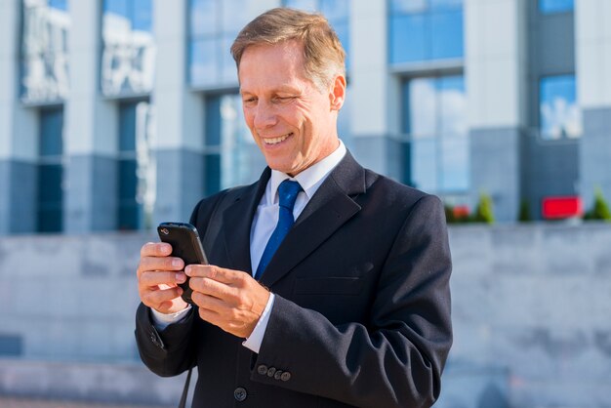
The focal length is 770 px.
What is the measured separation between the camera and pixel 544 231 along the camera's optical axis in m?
11.3

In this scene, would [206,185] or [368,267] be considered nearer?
[368,267]

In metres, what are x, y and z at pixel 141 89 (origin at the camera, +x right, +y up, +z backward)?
(-5.66, 3.94, -26.64)

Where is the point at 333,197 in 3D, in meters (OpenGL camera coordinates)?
(0.08, 0.02, -2.25)

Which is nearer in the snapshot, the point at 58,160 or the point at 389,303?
the point at 389,303

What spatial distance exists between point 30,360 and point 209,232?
30.1 feet

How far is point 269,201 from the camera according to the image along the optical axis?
8.09 feet

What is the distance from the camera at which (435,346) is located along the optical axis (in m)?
2.04

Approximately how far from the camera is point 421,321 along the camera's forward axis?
204 centimetres

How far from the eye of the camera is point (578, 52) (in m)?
20.1

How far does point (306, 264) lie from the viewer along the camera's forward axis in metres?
2.15

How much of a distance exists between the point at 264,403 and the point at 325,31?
106cm

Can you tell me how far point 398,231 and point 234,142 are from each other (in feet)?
80.2

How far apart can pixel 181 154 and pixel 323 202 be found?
23.7 m

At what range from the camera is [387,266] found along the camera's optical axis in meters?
2.12

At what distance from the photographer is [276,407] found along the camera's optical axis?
6.91 feet

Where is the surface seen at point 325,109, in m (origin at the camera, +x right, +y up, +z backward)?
(0.06, 0.27, -2.26)

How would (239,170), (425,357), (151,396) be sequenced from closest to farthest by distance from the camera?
(425,357) → (151,396) → (239,170)

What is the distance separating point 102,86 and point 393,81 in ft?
34.3

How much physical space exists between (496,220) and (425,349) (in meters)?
19.9

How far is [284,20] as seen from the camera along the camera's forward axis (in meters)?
2.14

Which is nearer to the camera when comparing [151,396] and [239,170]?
[151,396]

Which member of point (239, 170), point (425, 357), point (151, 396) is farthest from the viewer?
point (239, 170)
